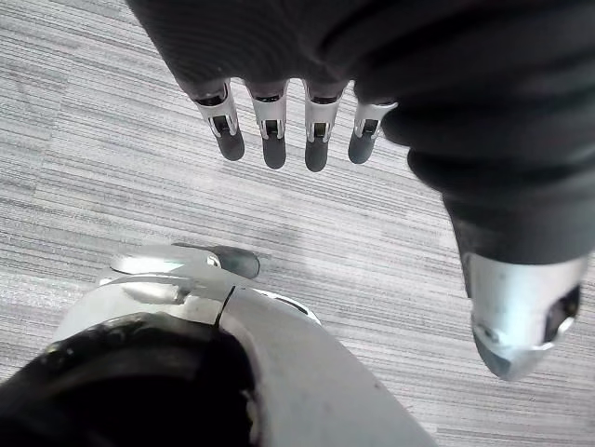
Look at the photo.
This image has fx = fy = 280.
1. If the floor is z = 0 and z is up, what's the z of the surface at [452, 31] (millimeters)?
536 mm.
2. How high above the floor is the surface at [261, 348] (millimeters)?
448 mm.
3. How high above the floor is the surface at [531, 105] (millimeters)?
536 mm.
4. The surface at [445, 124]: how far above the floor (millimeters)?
524 mm.
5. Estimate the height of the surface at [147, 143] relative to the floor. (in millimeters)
0 mm.
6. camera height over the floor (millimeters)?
578 mm.
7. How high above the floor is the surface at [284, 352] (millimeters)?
454 mm.
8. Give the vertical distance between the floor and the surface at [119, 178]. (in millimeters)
0 mm.
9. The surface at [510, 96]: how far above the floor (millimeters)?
535 mm.
